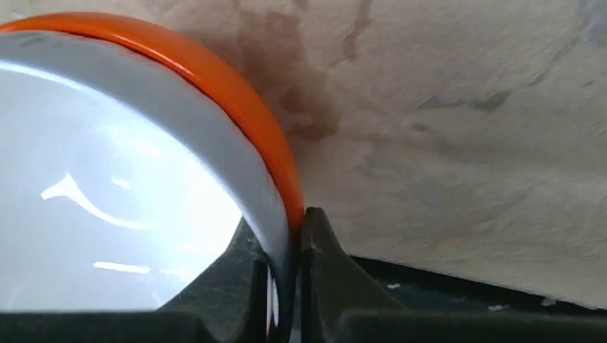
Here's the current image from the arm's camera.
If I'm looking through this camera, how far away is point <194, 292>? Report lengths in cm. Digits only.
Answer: 9
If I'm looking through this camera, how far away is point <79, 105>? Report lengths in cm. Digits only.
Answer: 15
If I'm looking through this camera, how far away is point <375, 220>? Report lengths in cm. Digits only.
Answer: 19
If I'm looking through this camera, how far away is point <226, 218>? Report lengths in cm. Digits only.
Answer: 16
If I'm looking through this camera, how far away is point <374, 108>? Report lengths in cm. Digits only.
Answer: 16
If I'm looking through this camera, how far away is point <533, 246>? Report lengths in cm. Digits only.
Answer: 17
